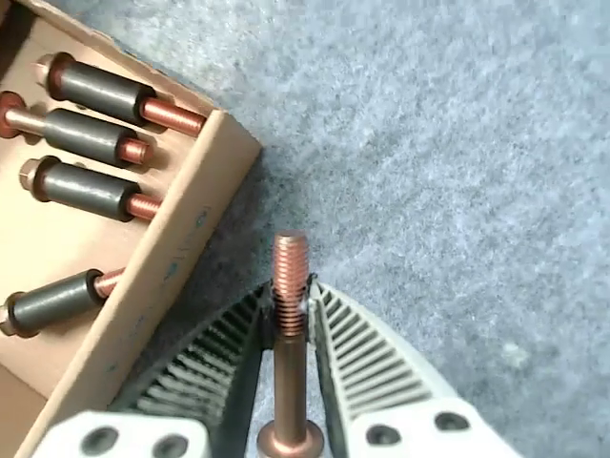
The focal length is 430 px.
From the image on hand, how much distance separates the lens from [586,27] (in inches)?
6.61

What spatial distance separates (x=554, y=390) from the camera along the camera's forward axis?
0.170 metres

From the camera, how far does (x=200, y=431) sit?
0.073 meters

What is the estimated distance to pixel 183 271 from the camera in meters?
0.179

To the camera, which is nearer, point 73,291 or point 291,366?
point 291,366

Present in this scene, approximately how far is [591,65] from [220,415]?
0.184 m

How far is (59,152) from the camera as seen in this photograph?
19.7 centimetres

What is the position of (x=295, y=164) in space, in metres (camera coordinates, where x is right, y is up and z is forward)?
(-0.004, 0.028, 0.184)

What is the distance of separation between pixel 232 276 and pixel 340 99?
8.9cm

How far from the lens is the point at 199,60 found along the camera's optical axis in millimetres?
189

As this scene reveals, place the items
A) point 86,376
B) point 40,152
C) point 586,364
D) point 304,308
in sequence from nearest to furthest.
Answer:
point 304,308 → point 86,376 → point 586,364 → point 40,152

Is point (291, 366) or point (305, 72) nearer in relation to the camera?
point (291, 366)

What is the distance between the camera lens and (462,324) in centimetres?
17.5

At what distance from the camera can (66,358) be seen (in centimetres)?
19.6

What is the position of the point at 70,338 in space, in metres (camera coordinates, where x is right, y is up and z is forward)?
(-0.106, -0.049, 0.195)

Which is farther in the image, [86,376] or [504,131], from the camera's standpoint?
[504,131]

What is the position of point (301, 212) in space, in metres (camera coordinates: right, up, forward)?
(-0.001, 0.007, 0.184)

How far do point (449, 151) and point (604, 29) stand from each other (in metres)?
0.075

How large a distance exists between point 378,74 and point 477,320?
10.8 cm

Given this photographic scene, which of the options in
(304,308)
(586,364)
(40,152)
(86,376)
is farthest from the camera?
(40,152)

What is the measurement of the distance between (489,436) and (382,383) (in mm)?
22

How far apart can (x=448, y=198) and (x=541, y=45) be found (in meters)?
0.070

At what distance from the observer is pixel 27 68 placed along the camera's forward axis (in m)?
0.199
